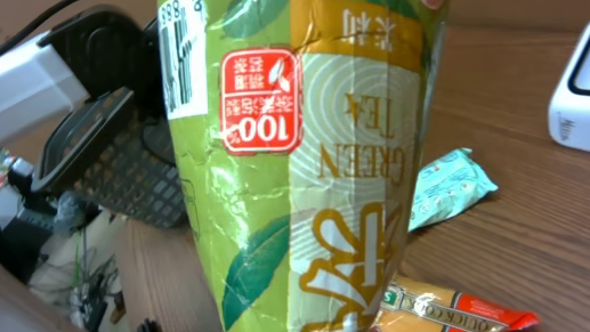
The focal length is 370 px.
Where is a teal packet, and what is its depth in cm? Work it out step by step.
Pixel: (453, 180)
Opposite edges: (427, 167), (457, 215)
Apparent size = sqrt((457 - 427)^2 + (215 - 167)^2) = 57 px
True size: about 7.0 cm
Distance from the camera = focal length * true size / apparent size = 370 * 7.0 / 57 = 45.4 cm
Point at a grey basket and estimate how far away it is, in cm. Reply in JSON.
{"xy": [108, 159], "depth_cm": 62.6}
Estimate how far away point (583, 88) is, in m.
0.364
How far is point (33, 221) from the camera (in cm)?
340.3
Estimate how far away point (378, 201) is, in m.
0.071
